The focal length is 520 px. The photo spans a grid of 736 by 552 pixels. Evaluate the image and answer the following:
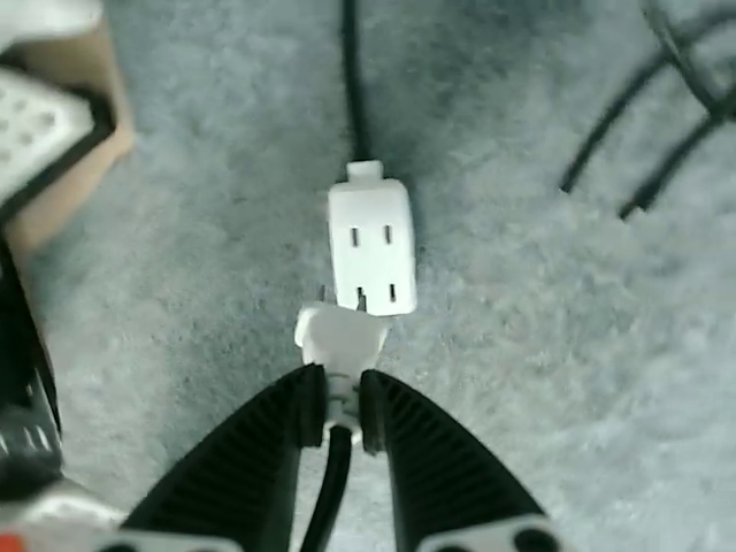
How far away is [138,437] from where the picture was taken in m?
0.220

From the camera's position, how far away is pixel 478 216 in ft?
0.664

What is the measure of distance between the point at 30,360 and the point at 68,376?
0.049 ft

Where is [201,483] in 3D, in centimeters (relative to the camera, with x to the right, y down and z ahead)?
(-3.0, 3.4, 8.5)

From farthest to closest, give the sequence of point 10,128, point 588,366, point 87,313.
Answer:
point 588,366 → point 87,313 → point 10,128

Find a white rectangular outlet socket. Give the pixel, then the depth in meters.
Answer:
(370, 247), 0.183 meters

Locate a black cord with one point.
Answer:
[353, 92]

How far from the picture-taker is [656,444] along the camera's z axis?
0.793ft

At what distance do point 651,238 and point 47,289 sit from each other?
23.8 cm

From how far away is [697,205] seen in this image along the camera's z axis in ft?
0.682

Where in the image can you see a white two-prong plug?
[343, 334]

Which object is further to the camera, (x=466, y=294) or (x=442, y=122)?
(x=466, y=294)

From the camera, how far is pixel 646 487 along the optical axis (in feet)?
0.819

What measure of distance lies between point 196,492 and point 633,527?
24.9 centimetres

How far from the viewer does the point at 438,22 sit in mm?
180

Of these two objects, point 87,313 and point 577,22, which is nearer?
point 577,22

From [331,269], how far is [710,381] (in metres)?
0.177

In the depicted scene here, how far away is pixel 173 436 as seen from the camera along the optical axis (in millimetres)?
221

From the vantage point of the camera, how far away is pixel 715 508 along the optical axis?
10.23 inches

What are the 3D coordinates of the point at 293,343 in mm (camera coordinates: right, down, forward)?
(-37, 27, 213)
